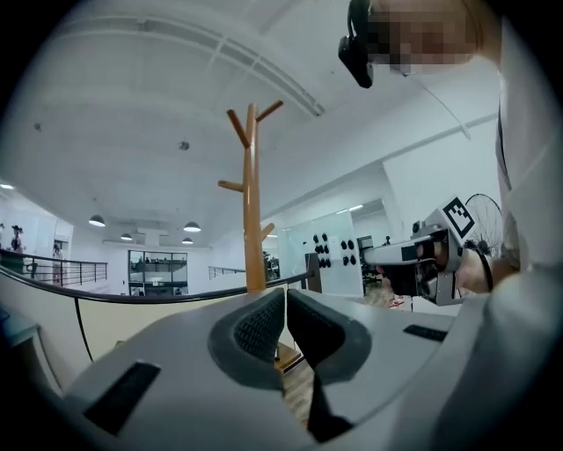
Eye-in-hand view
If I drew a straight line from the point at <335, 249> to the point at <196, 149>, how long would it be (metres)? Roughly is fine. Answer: 4.28
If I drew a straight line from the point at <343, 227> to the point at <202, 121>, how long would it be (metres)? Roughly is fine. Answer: 4.03
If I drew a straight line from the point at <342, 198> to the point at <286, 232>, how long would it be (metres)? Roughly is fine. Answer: 2.49
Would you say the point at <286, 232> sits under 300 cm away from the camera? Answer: nope
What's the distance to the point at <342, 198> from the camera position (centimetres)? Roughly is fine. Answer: 348
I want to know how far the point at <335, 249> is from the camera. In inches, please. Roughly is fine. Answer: 142
